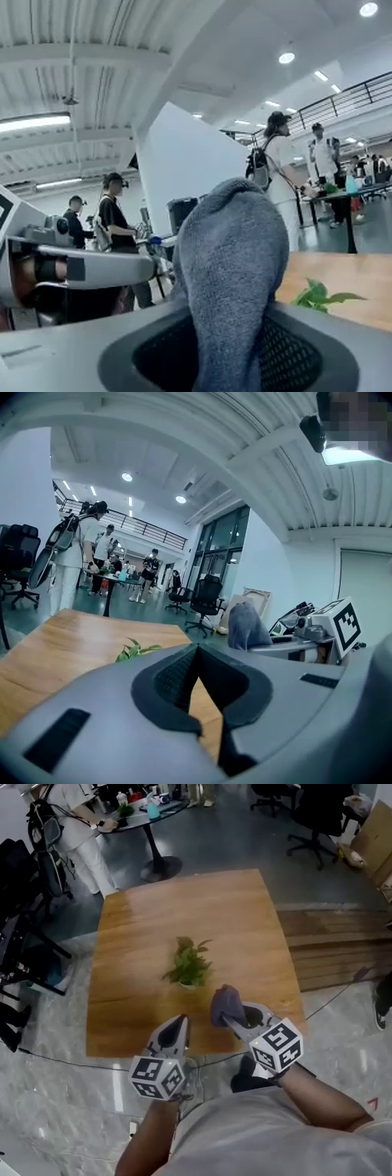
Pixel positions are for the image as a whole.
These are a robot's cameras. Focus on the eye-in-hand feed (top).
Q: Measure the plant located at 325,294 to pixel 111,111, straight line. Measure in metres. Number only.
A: 3.4
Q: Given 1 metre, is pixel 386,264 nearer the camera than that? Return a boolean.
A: true
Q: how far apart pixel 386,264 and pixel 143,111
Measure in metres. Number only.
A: 3.2
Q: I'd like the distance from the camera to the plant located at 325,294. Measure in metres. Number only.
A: 0.3
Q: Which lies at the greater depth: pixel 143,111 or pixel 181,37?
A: pixel 143,111
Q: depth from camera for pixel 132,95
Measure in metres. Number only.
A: 2.6
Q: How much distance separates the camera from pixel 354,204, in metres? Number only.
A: 3.0
